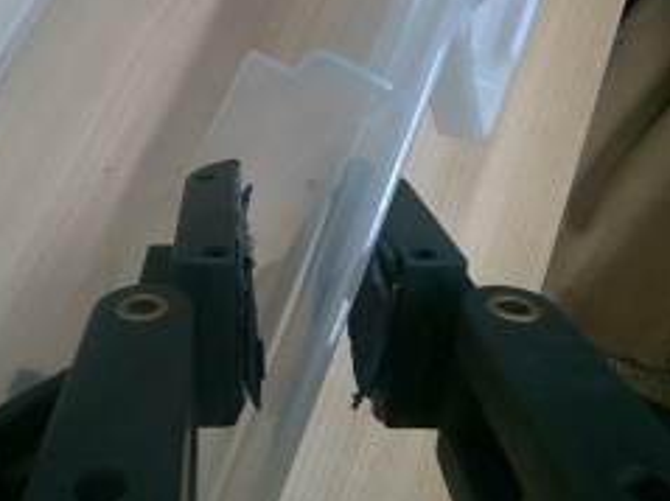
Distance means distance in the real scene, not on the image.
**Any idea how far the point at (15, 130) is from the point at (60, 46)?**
It comes to 1.1 in.

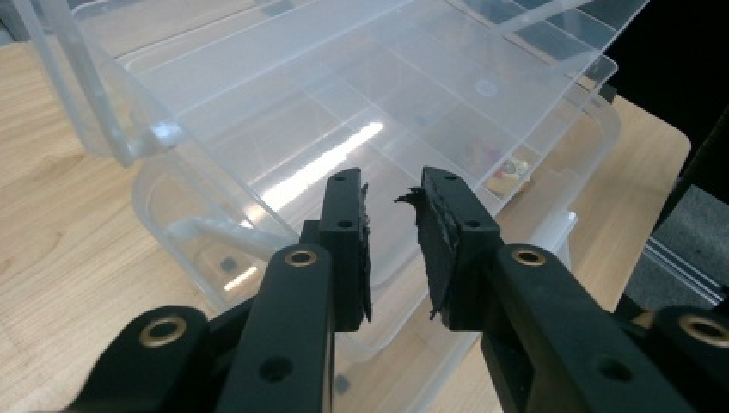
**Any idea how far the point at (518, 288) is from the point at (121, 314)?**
It comes to 11.0 in.

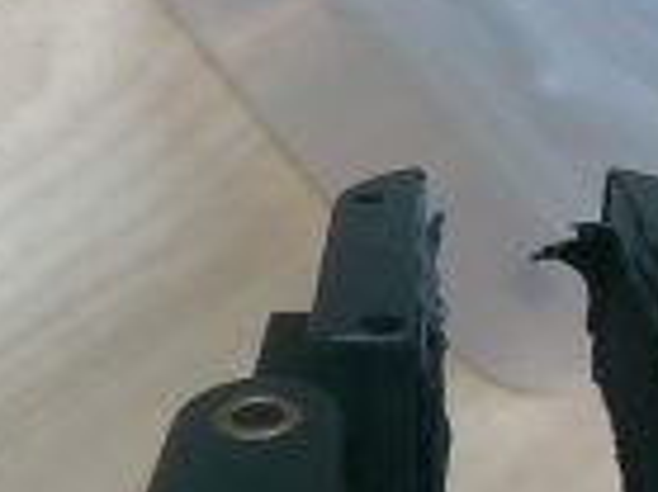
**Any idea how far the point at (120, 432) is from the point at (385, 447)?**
It comes to 6.9 in.

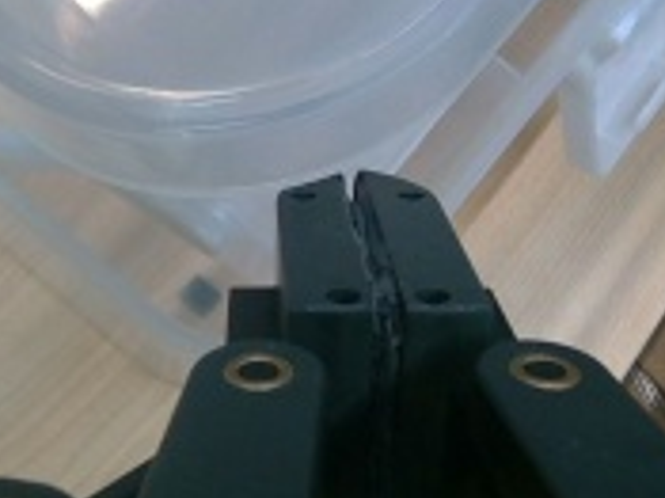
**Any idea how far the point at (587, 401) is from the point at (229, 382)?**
It comes to 1.3 in.

